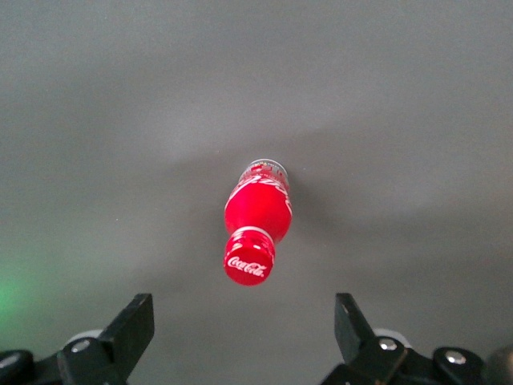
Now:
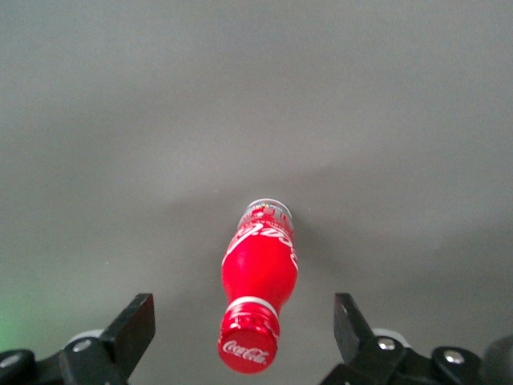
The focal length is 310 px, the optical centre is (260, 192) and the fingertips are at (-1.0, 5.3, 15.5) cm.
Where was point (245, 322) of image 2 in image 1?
[246, 242]
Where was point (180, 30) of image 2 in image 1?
out of view
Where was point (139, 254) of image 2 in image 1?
[146, 211]
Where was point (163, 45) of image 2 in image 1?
[168, 11]
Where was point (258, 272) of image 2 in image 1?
[257, 209]
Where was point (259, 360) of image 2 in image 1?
[257, 273]
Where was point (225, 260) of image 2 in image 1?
[228, 204]
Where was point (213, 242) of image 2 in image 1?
[216, 200]
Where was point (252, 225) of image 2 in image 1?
[251, 177]
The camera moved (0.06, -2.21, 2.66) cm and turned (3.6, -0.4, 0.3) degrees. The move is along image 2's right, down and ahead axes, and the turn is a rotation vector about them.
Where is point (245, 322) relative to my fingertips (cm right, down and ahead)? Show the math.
Same point in image 1: (246, 242)
Lens distortion: small
Corrected for the turn = (246, 242) rotated by (-3.6, 0.4, -0.3) degrees = (248, 262)
Disparity in y = 262 - 322 = -60 px
Pixels from centre = 262 - 192 = 70 px
Depth = (focal length × move down - pixels from centre × move ahead) / disparity = (310 × (-2.21) - 70 × 2.66) / (-60) = (-685.1 - 186.2) / (-60) = -871.3 / (-60) = 14.5 cm
Right of the camera = (x - centre x) × depth / focal length = (245 - 260) × 14.5 / 310 = -0.7 cm
Down from the camera = (y - centre y) × depth / focal length = (322 - 192) × 14.5 / 310 = 6.1 cm
Offset = (right, down, depth) - fingertips = (-0.7, 6.1, 14.5) - (-1.0, 5.3, 15.5) = (0.3, 0.8, -1.0) cm
Between the fingers? yes
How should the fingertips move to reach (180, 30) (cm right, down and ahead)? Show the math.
Same point in image 1: out of view, so can't triangulate
Depth by eye ≈ 29.3 cm
Right of the camera ≈ -7.6 cm
Down from the camera ≈ -15.5 cm
Offset = (right, down, depth) - fingertips = (-7.6, -15.5, 29.3) - (-1.0, 5.3, 15.5) = (-6.6, -20.8, 13.8) cm
Between the fingers? no
